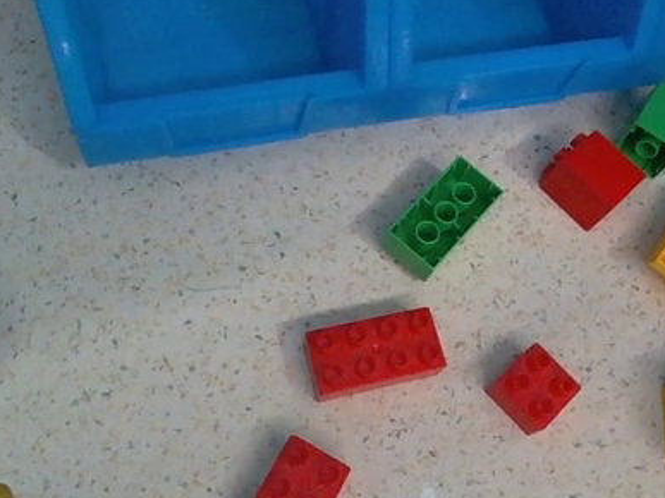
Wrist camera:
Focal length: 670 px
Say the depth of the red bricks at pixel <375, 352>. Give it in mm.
320 millimeters
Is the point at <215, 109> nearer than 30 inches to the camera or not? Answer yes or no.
yes
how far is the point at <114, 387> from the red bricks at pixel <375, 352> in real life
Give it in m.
0.126 meters
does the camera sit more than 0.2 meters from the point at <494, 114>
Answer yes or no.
yes
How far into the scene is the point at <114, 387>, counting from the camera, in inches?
12.5 inches
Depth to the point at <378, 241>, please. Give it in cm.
36.4 centimeters
